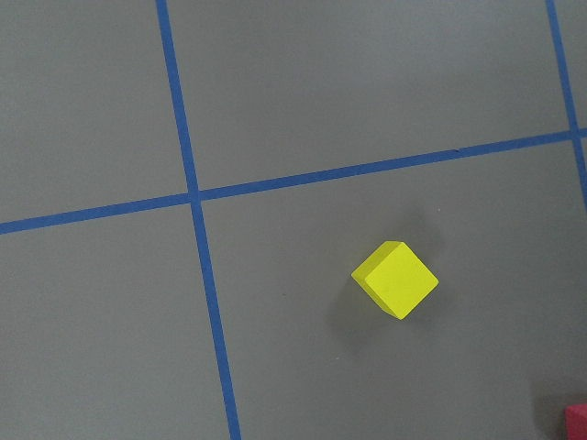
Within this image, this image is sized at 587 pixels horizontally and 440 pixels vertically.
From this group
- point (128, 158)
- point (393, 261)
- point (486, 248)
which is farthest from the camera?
point (486, 248)

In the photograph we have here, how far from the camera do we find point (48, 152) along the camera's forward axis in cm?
39.8

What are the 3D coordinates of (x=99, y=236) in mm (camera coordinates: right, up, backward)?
(-182, -13, -400)

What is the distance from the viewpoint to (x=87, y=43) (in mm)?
404

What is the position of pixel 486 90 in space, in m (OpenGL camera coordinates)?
(0.200, 0.137, -0.442)

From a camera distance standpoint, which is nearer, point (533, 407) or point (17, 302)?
point (17, 302)

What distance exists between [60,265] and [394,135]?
1.134 feet

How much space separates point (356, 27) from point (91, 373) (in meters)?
0.422

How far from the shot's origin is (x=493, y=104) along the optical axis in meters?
0.442

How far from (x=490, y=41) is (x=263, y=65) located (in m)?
0.238

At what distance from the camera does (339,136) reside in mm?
425

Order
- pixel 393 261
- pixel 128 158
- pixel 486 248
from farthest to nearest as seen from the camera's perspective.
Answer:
pixel 486 248
pixel 128 158
pixel 393 261

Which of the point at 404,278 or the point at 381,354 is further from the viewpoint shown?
the point at 381,354

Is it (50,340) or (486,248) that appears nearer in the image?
(50,340)

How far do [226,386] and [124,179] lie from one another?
0.220 m

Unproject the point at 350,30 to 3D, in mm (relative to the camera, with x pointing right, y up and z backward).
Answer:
(58, 193, -429)

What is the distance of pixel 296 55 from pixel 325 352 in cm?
29.5

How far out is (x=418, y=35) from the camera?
1.431 ft

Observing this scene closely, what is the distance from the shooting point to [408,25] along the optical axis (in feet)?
1.428

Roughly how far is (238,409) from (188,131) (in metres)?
0.271

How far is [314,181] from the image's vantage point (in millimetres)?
422

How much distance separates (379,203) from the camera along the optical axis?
427 mm

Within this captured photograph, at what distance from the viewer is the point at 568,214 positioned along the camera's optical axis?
0.447 m
